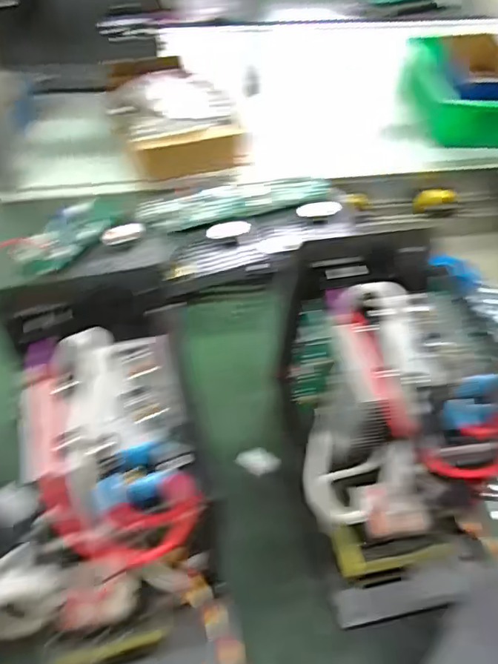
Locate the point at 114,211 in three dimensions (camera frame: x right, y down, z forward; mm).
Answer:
(-152, -136, 590)

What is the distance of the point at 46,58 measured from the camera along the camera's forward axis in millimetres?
835

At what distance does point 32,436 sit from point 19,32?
0.756 metres

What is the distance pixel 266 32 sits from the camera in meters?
1.112

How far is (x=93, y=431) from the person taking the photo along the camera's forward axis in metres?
0.285

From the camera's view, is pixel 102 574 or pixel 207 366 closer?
pixel 102 574

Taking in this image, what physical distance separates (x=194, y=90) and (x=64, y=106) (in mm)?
229

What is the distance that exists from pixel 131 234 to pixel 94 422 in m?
0.327

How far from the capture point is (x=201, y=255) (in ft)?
1.827

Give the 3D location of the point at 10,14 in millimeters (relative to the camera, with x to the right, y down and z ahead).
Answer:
(-353, -469, 770)

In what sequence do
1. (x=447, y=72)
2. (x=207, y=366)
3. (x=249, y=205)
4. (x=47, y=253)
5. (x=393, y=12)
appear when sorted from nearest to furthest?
1. (x=207, y=366)
2. (x=47, y=253)
3. (x=249, y=205)
4. (x=447, y=72)
5. (x=393, y=12)

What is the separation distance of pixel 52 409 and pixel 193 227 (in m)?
0.335

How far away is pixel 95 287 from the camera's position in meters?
0.329

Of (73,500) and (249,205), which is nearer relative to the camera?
(73,500)

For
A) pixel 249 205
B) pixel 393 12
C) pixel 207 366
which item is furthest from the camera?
pixel 393 12

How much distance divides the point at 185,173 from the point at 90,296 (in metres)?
0.395

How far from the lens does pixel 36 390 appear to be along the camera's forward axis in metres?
0.300

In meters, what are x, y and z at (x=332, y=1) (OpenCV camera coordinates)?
(0.185, -0.735, 1.159)

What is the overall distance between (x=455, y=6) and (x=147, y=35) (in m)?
0.706

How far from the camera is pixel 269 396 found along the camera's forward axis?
448mm

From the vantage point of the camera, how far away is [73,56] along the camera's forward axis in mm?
858

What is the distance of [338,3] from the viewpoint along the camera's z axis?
116.2 centimetres

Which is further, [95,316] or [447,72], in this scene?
[447,72]
